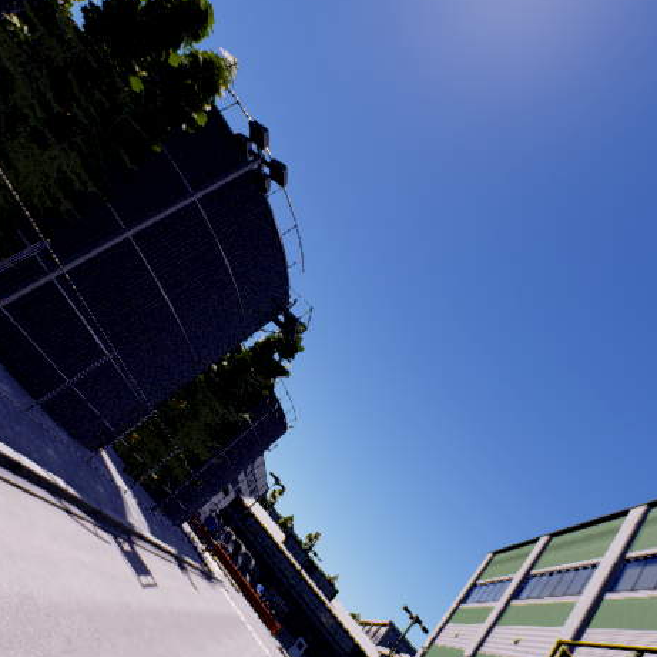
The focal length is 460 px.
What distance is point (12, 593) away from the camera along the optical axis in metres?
6.14

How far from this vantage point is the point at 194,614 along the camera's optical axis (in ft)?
59.7

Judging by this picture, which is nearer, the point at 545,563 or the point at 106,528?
the point at 106,528

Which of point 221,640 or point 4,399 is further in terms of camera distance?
point 221,640

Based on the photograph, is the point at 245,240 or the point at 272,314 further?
the point at 272,314

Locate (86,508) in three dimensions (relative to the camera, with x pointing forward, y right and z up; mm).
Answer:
(12734, -6803, -4934)

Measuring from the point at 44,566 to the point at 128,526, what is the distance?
9023 mm

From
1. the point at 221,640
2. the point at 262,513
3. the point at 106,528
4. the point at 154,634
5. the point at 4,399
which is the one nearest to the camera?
the point at 154,634

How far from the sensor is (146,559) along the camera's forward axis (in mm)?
16668

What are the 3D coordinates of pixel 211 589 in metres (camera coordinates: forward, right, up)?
(30.90, -7.84, -16.96)

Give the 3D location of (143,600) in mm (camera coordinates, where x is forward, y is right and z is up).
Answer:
(12353, -4959, -7126)

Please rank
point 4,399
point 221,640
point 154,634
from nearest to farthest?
point 154,634, point 4,399, point 221,640

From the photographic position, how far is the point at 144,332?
61.3ft

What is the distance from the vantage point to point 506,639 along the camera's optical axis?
70.0ft

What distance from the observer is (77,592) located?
8.39m

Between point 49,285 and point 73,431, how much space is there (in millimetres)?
6503

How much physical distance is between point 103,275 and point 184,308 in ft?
12.3

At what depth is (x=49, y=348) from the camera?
1628 cm

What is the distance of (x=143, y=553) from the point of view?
55.5ft

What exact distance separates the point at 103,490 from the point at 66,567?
33.6 feet

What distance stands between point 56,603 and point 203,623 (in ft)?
44.6

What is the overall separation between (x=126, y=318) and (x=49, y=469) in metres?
6.71

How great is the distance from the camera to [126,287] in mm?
17425
